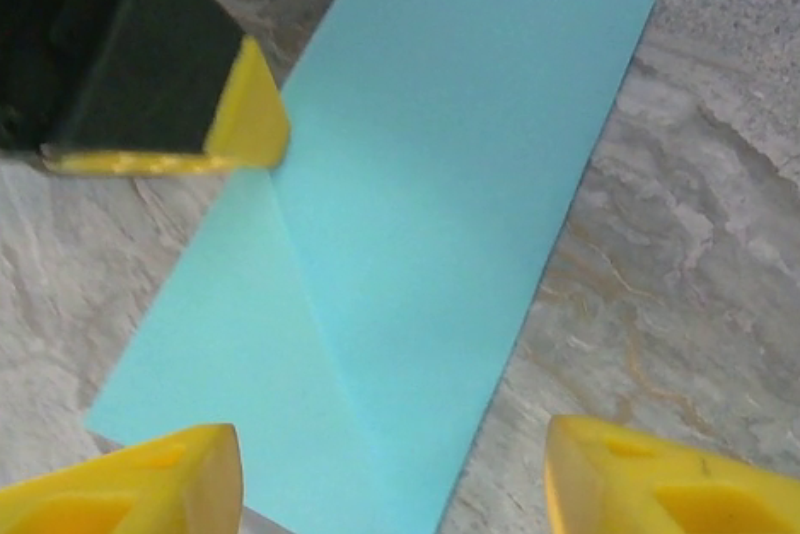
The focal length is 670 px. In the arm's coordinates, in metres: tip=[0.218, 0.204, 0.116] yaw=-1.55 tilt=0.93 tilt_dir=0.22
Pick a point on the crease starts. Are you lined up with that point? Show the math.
Crease starts: pixel (277, 179)
Going straight down, the gripper lands at: (490, 489)
Gap right in the image ≈ -0.061 m
Gap up in the image ≈ 0.095 m
Image right, in the arm's axes = (cos(yaw), sin(yaw)) = (cos(-1.55), sin(-1.55)) = (0.021, -1.000)
Image up, in the arm's axes = (-sin(yaw), cos(yaw)) = (1.000, 0.021)
Move = gap right × image right + gap up × image up = -0.061 × (0.021, -1.000) + 0.095 × (1.000, 0.021) = (0.094, 0.063) m
New position = tip + move = (0.218, 0.204) + (0.094, 0.063) = (0.312, 0.267) m
Length of the move = √(0.094² + 0.063²) = 0.113 m
Lined up (within 0.02 m)? 0.113 ≥ 0.02, so no
